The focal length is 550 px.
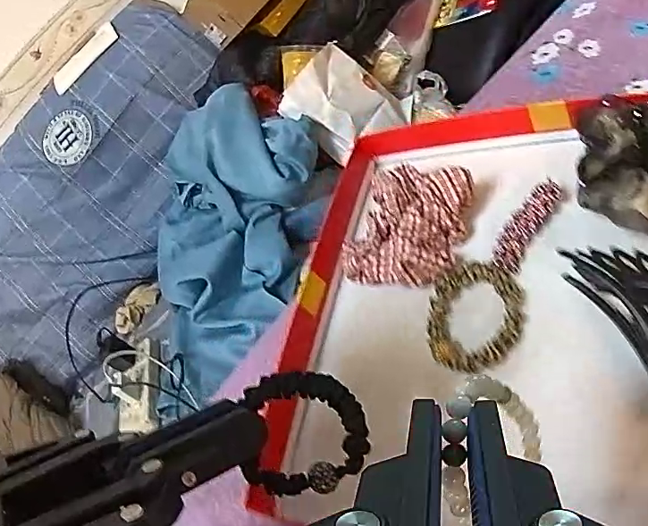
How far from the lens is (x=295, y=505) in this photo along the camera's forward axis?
28.3 centimetres

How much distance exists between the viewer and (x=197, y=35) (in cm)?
116.1

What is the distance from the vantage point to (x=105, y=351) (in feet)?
3.235

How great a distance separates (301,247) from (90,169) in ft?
1.857

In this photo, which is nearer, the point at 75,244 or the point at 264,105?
the point at 264,105

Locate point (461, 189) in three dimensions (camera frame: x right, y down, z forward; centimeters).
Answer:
(7.9, -4.3, 30.9)

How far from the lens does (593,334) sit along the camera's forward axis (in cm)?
24.0

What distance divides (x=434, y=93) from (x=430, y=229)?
2.370 feet

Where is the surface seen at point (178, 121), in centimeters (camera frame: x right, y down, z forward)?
(-33.9, -31.6, 119.0)

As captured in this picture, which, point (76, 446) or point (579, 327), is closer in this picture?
point (76, 446)

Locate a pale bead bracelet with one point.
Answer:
(500,417)

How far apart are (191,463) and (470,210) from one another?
23.0cm

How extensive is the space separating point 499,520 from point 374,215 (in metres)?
0.261

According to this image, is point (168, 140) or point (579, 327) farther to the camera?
point (168, 140)

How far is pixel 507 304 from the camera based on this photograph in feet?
0.896

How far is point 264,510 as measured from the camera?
271mm

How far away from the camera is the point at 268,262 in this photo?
90.7cm

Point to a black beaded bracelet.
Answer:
(305, 432)

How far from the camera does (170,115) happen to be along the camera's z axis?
3.876 feet
